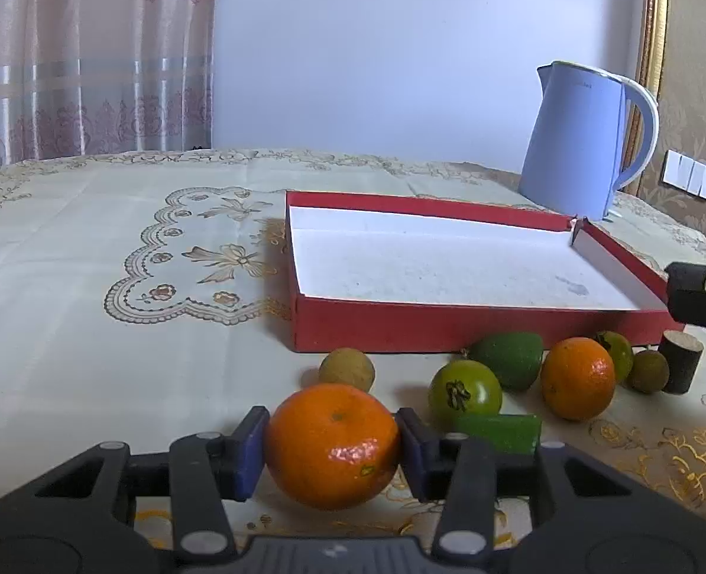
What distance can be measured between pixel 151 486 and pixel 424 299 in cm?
23.9

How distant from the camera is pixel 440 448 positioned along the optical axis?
0.105 metres

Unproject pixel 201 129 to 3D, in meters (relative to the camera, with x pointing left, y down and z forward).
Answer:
(0.484, -0.517, 1.309)

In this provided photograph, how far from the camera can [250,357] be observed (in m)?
0.226

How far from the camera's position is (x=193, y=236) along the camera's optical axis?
357 millimetres

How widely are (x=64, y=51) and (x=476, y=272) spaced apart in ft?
3.178

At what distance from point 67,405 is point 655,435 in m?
0.307

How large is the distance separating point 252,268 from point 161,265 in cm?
6.9

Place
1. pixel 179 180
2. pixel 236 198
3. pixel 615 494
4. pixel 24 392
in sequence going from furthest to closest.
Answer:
pixel 179 180
pixel 236 198
pixel 24 392
pixel 615 494

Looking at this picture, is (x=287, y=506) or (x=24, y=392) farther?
(x=24, y=392)

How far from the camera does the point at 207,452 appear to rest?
0.094 metres

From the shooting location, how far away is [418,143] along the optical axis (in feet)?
4.041

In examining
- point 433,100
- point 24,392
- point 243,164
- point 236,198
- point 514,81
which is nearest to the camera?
point 24,392

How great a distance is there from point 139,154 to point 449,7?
0.920 m

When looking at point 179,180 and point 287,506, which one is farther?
point 179,180

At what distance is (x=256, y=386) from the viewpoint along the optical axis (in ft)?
0.678

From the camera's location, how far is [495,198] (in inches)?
23.38

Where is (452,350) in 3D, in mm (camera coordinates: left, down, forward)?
(-57, 36, 246)

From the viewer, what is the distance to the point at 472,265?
14.39 inches

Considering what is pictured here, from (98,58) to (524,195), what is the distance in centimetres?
95.7

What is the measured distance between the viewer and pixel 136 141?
3.570 ft

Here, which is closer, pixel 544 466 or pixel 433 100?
pixel 544 466

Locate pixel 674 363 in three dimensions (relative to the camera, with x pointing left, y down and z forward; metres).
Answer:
(-0.214, 0.047, 0.231)
